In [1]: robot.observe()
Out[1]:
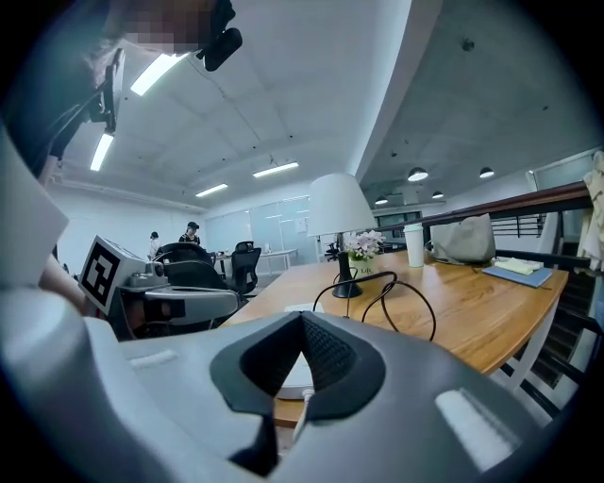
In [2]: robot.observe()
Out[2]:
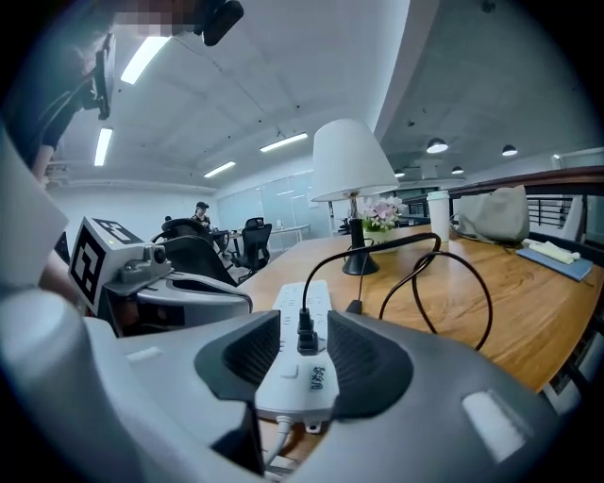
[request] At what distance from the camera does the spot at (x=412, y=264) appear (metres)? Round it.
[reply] 0.3 m.
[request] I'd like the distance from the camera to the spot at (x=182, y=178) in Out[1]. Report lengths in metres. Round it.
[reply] 3.8 m.
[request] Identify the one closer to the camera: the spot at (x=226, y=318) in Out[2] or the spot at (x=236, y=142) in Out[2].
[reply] The spot at (x=226, y=318) in Out[2].
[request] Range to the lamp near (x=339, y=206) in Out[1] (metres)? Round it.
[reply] 0.3 m.
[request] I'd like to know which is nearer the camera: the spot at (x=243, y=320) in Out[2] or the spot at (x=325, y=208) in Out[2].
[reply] The spot at (x=243, y=320) in Out[2].
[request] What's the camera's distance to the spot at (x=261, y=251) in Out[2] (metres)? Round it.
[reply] 2.1 m.
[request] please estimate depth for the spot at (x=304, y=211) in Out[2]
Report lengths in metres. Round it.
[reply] 4.2 m.
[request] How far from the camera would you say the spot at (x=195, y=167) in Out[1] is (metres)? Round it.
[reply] 3.5 m.
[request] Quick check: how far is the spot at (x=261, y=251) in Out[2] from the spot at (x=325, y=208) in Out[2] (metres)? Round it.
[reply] 2.6 m.
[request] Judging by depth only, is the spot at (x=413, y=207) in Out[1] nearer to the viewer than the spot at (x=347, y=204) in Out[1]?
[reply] No.
